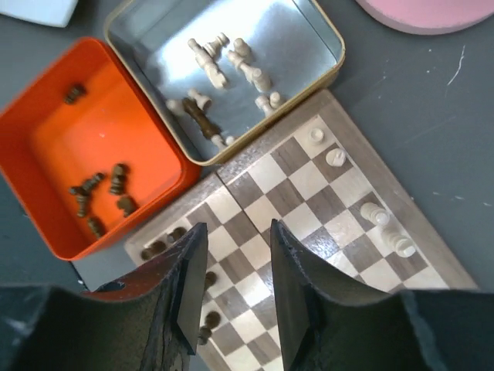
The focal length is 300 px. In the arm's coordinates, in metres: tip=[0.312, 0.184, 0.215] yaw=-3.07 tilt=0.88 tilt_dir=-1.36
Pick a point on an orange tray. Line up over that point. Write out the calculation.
Orange tray: at (55, 143)
Where the gripper would land: (270, 207)
Gap right in the picture: about -0.278 m
Gap up in the picture: about 0.076 m
Picture right, in the arm's axes = (cos(yaw), sin(yaw)) = (cos(-3.07), sin(-3.07)) = (-0.997, -0.072)
Picture up, in the arm's axes = (-sin(yaw), cos(yaw)) = (0.072, -0.997)
Move = gap right * picture right + gap up * picture up = -0.278 * (-0.997, -0.072) + 0.076 * (0.072, -0.997) = (0.283, -0.056) m
Goal = tip + move = (0.312, 0.184) + (0.283, -0.056) = (0.595, 0.128) m
Length of the move = sqrt(0.283^2 + (-0.056)^2) = 0.288 m
Lined up before moving (within 0.02 m)? 0.288 >= 0.02, so no
